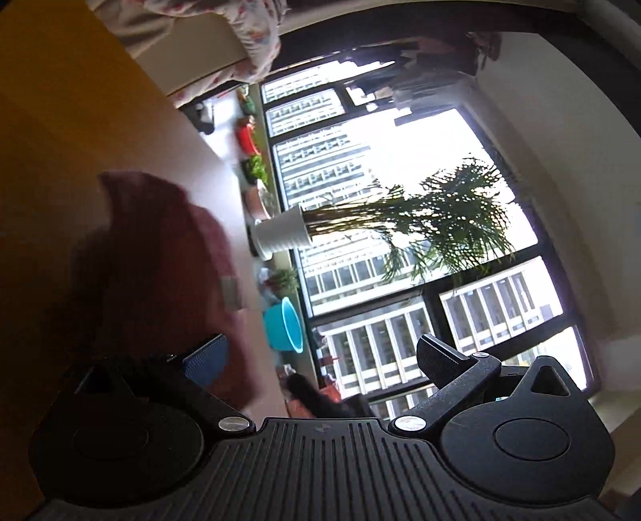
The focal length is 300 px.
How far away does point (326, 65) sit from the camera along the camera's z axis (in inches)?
131.32

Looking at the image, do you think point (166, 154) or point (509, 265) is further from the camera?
point (509, 265)

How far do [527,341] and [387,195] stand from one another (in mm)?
1542

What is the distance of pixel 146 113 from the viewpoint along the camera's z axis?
0.886ft

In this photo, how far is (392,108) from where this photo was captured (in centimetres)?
268.9

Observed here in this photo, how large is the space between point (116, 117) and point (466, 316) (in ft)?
7.525

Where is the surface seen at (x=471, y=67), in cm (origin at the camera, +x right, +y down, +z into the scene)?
(113.4, -150.2, 170.2)

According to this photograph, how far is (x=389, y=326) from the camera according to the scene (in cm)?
222.9

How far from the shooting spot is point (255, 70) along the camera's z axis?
74.2cm

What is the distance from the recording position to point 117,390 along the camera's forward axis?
0.210ft

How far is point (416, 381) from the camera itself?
2.034 metres

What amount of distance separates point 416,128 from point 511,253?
1.348 meters

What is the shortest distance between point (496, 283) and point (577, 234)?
2.644ft

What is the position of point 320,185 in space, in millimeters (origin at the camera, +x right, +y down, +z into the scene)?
(-13, -753, 2755)

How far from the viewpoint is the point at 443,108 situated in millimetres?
2131

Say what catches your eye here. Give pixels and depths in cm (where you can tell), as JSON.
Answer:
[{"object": "large window", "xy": [401, 241]}, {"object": "potted palm", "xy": [281, 237], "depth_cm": 212.8}, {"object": "table", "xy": [60, 140]}, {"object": "teal basin", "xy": [287, 329], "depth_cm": 193.1}, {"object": "garment", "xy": [168, 257]}]

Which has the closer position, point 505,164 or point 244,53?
point 244,53
